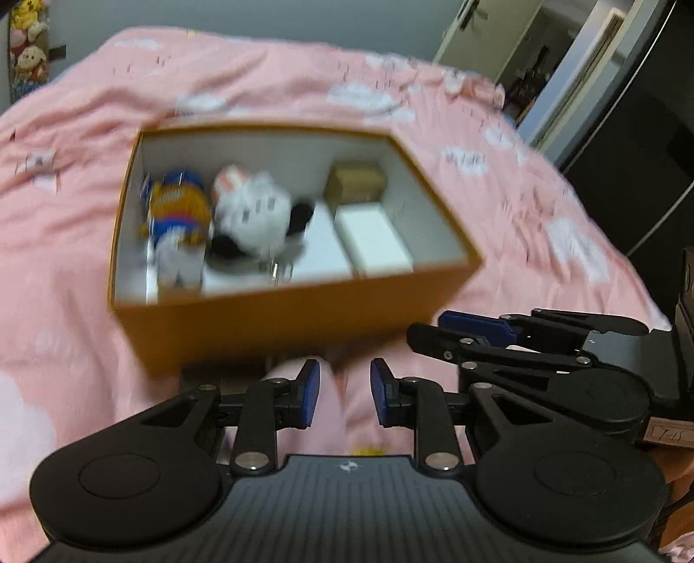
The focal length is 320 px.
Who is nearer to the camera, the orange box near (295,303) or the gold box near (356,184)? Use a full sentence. Looking at the orange box near (295,303) and the gold box near (356,184), the camera sits closer to the orange box.
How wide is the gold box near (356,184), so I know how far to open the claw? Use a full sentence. To fit around the gold box near (356,184), the fingers should spread 8.0 centimeters.
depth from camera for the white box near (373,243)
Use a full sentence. The z-distance from the camera to the white box near (373,243) is 37.2 centimeters.
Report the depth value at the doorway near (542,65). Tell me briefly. The doorway near (542,65) is at a depth of 299.2 centimeters.
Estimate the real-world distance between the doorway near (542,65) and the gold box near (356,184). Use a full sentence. As the crow flies, the doorway near (542,65) to the gold box near (356,184) is 472.9 centimeters.
